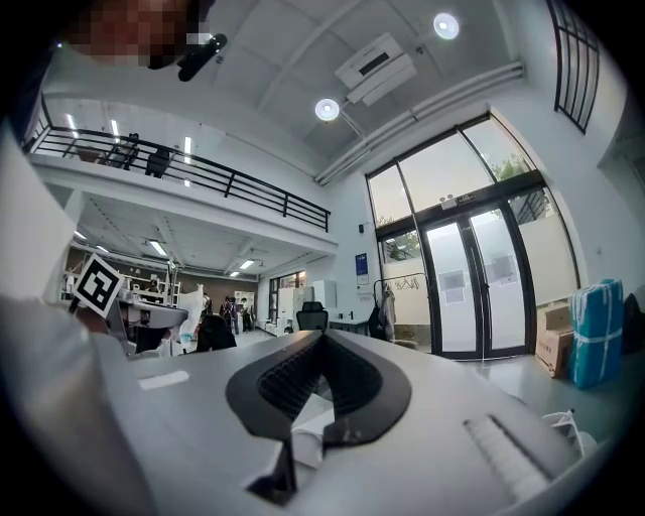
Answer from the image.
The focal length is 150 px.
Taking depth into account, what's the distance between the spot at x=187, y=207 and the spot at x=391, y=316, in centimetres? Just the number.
354.2
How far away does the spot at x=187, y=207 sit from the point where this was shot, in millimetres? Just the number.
1691
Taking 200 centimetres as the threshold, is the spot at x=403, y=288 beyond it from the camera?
yes
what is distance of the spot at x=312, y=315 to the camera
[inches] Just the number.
86.3
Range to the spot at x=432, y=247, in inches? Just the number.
89.0
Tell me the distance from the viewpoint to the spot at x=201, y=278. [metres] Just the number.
4.867
